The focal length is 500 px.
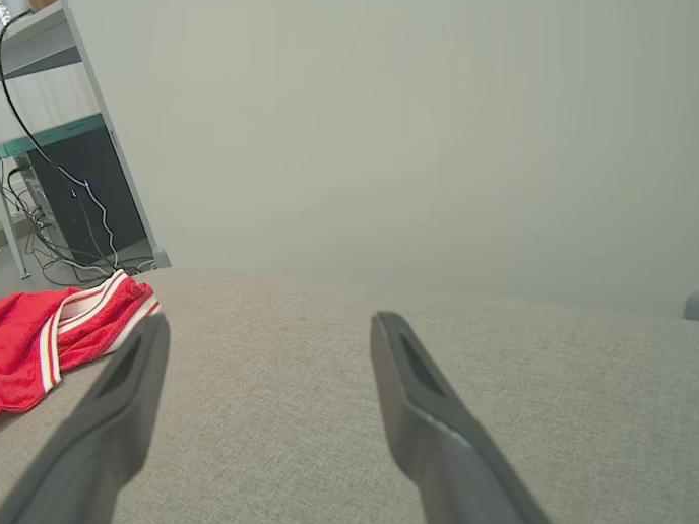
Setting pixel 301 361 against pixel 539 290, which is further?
pixel 539 290

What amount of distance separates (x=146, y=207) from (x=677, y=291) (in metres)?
0.895

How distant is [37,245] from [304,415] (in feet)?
6.646

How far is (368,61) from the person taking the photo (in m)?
0.656

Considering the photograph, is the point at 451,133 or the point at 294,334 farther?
the point at 451,133

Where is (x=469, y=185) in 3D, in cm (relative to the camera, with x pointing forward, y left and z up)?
(67.4, -15.0, 9.8)

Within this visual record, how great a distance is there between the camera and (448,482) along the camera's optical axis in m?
0.076

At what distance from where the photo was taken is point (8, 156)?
1408mm

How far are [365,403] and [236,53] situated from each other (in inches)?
24.19

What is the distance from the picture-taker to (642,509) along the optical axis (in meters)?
0.231

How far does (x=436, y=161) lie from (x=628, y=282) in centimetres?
26.2

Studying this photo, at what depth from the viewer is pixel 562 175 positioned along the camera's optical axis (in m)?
0.619

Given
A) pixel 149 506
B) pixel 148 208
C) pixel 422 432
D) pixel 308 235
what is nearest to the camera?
pixel 422 432

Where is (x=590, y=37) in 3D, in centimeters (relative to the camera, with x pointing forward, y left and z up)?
(54.0, -24.1, 22.7)

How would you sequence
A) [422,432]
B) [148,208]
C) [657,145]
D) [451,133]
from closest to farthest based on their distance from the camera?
[422,432], [657,145], [451,133], [148,208]

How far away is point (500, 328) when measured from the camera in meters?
0.385

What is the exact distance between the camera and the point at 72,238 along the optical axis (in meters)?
1.634

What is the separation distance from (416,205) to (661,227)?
0.276 meters

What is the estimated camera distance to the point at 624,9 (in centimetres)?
51.7

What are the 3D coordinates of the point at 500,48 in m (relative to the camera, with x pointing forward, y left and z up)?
(0.582, -0.165, 0.237)

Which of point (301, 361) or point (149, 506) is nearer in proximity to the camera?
point (149, 506)

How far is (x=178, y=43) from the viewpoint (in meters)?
0.779

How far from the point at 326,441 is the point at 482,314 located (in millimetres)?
179
